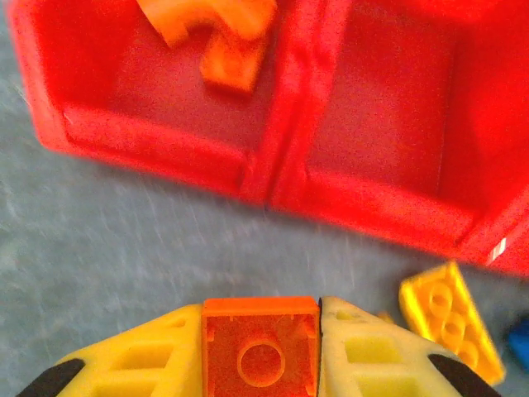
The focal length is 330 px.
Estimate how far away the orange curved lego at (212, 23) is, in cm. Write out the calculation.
Physical span: about 7.4 cm
Edges: (151, 23), (270, 23)
Span in the image = 270 - 151 = 119 px
Distance from the camera = focal length * physical span / span in the image = 330 * 7.4 / 119 = 20.5 cm
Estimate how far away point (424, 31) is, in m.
0.24
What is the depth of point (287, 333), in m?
0.08
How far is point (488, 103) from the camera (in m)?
0.19
